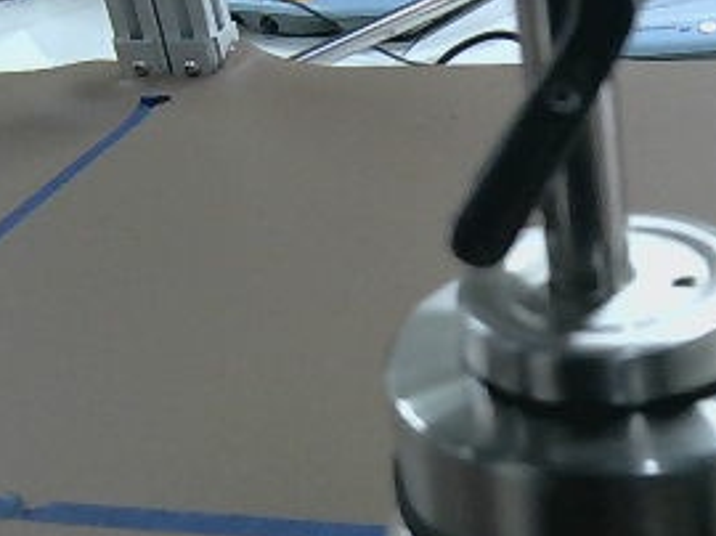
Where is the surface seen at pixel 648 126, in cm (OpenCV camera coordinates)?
(14.4, -7.1, 60.5)

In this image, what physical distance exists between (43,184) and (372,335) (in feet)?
0.824

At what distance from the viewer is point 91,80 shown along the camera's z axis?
2.567 ft

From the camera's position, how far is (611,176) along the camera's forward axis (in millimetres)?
121

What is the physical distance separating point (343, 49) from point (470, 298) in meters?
0.896

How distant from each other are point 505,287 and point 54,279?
1.477ft

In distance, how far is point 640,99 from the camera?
63.5 cm

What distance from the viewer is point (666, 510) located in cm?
11.1

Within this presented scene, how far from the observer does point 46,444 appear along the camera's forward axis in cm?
44.1

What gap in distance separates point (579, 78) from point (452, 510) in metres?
0.044

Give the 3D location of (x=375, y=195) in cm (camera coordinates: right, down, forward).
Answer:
(0.9, -3.4, 58.2)

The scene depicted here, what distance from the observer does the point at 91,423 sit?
44.8 centimetres

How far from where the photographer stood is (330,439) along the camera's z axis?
16.31 inches

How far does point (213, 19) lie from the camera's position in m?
0.735

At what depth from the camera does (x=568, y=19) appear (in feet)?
0.370

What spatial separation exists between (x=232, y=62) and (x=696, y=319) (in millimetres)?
657

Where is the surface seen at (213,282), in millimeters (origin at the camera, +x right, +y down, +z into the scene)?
(-59, 7, 529)

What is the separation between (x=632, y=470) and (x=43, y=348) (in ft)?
1.370
